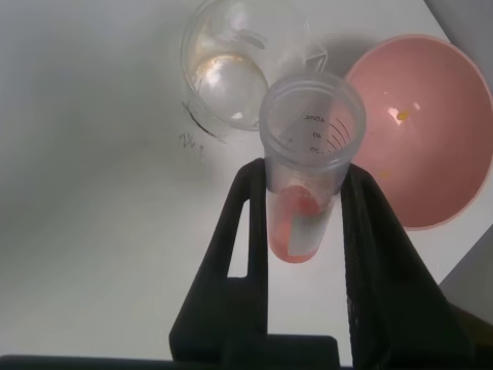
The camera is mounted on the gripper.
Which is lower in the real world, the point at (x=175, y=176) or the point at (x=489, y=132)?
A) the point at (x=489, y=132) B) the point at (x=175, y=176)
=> B) the point at (x=175, y=176)
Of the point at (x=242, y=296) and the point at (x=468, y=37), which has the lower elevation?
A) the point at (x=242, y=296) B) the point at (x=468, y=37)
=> B) the point at (x=468, y=37)
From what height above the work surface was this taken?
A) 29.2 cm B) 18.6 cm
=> A) 29.2 cm
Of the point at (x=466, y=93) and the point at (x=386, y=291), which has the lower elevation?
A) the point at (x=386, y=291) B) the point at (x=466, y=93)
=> B) the point at (x=466, y=93)
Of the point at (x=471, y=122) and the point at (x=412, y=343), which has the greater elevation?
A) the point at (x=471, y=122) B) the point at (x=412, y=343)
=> B) the point at (x=412, y=343)
